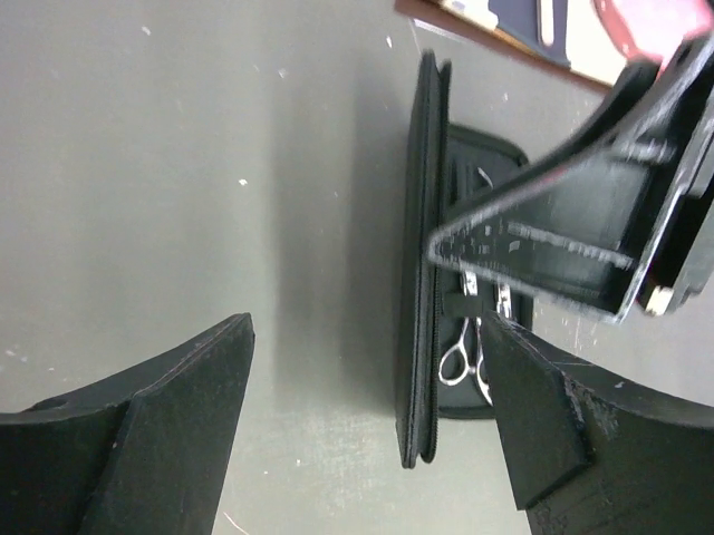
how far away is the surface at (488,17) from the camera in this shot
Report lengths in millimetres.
Maybe 358 mm.
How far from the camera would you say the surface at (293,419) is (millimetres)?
It's about 284 mm away.
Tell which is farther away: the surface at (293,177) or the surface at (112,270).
The surface at (293,177) is deeper.
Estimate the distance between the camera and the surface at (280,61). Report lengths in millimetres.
297 mm.
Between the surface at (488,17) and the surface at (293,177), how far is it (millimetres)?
Close to 219 mm.
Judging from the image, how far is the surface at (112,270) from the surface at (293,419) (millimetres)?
They're about 144 mm apart.
